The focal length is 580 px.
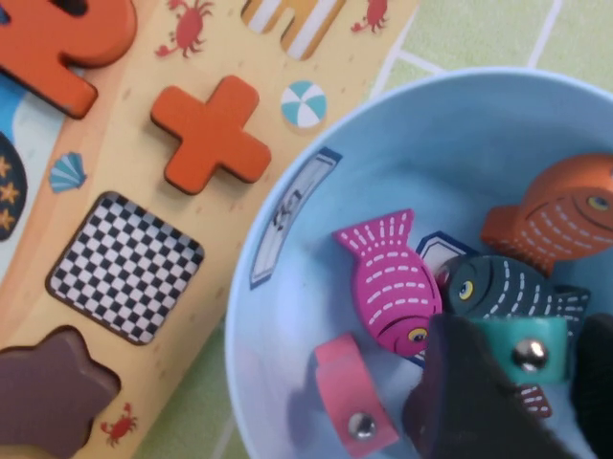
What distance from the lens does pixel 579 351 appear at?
119mm

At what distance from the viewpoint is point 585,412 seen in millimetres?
116

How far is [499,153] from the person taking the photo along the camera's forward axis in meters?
0.149

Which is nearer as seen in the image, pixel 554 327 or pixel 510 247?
pixel 554 327

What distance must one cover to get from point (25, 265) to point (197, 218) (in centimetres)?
5.0

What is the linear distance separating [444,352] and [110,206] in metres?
0.111

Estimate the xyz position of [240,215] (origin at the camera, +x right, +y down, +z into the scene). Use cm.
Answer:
(-1.9, -0.6, 16.8)

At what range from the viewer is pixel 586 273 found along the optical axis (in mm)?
158

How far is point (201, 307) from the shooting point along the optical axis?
0.168 m

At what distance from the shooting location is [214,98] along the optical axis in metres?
0.162

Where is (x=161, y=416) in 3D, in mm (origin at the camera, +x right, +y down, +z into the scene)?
(-42, 52, 168)

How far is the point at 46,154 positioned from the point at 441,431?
140 mm

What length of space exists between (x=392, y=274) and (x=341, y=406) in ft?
0.119

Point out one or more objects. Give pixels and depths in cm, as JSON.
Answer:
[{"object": "bowl", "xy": [287, 316], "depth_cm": 16.1}, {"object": "orange fish", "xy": [565, 214], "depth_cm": 14.0}, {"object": "pink fish", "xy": [388, 281], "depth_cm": 15.4}, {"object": "dark blue-black fish", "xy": [503, 288], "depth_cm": 15.2}]

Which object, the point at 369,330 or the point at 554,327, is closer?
the point at 554,327

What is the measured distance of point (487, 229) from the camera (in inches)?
6.36

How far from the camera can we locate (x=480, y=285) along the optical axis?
15.2cm
